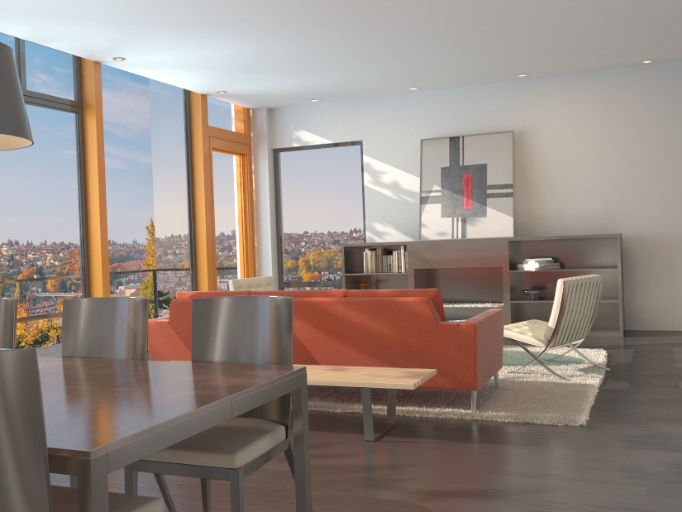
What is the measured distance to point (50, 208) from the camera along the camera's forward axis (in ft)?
23.7

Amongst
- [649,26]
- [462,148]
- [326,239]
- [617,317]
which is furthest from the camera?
[326,239]

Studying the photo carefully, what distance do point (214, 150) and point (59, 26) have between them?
3540 mm

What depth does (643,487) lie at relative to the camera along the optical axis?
3378 mm

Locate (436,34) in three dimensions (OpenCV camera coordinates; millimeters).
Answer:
(923, -2132, 7028)

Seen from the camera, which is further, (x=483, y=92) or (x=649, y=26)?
(x=483, y=92)

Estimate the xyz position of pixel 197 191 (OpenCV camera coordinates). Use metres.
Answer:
(-1.84, -0.83, 9.42)

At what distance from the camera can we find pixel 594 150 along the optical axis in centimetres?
889

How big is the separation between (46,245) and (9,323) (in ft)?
12.5

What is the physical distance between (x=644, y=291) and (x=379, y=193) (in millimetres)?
3568

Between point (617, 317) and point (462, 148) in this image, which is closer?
point (617, 317)

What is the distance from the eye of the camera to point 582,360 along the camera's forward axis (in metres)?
6.57

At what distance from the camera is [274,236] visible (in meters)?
10.6

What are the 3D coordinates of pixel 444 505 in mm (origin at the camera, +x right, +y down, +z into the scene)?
(456, 1102, 3245)

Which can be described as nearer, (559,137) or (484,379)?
(484,379)

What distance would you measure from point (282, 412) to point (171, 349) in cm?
289

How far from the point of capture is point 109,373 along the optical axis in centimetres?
281

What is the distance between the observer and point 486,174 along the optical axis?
9186 millimetres

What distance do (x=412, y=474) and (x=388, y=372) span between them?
96 centimetres

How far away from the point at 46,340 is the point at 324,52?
399cm

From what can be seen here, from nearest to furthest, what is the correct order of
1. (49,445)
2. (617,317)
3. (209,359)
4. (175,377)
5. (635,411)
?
(49,445), (175,377), (209,359), (635,411), (617,317)

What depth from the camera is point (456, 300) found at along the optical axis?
8.94 metres

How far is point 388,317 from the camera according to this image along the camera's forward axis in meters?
4.86
